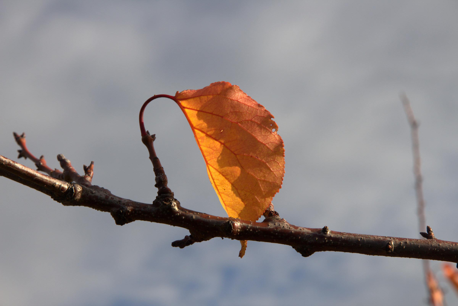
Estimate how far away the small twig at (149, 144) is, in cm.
52.0
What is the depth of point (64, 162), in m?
0.527
